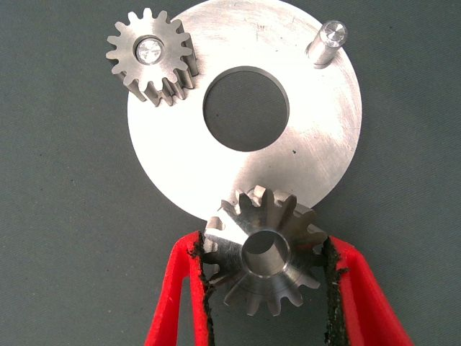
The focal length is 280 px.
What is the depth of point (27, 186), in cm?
16.2
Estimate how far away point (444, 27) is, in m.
0.174
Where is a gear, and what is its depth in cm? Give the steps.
Position in the image: (153, 58)
Edge pixels: (125, 85), (182, 28)
Apparent size = sqrt((182 - 125)**2 + (85 - 28)**2) = 81 px
True size ~ 4.0 cm
Distance = focal length * true size / apparent size = 280 * 4.0 / 81 = 13.8 cm
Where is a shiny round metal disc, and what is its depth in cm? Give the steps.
Position in the image: (263, 36)
Edge pixels: (128, 119), (359, 91)
Apparent size = sqrt((359 - 128)**2 + (119 - 91)**2) = 233 px
True size ~ 13.5 cm
Distance = focal length * true size / apparent size = 280 * 13.5 / 233 = 16.2 cm
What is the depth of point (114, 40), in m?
0.131
